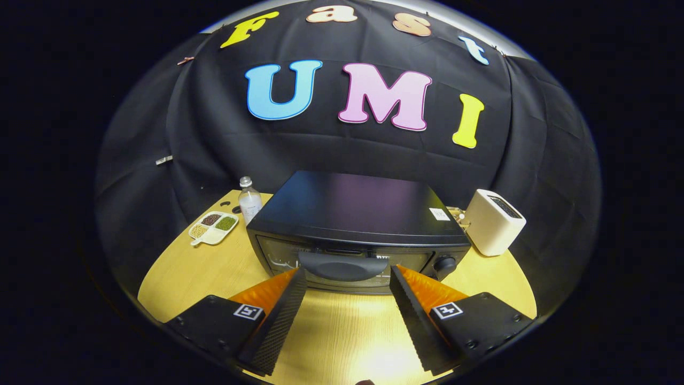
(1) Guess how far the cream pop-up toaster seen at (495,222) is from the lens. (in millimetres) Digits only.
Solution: 337
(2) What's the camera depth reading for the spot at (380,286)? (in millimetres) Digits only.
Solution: 260
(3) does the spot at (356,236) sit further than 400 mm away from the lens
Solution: no
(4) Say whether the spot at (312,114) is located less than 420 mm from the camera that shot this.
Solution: no
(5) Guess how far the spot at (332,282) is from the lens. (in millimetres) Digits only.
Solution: 258
